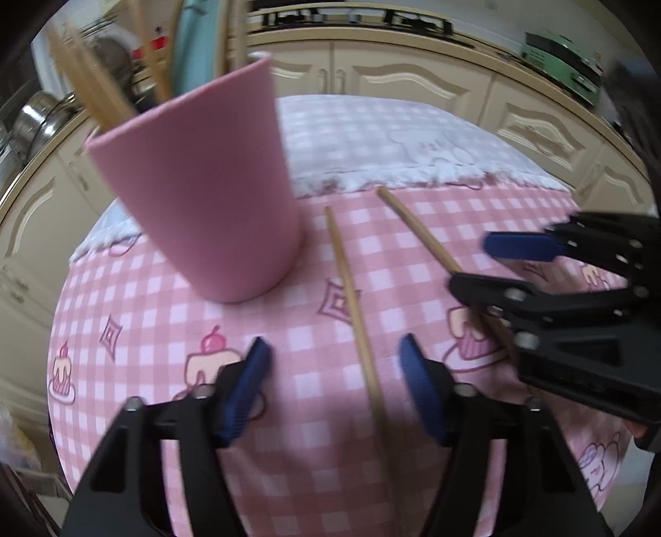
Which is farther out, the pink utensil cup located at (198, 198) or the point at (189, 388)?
point at (189, 388)
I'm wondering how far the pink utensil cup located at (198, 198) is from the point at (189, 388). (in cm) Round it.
10
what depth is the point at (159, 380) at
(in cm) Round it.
11
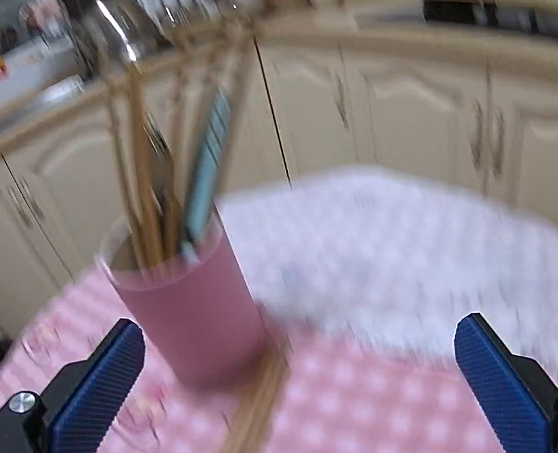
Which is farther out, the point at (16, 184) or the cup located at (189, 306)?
point at (16, 184)
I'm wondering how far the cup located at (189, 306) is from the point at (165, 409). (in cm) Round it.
10
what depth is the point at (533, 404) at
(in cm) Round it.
7
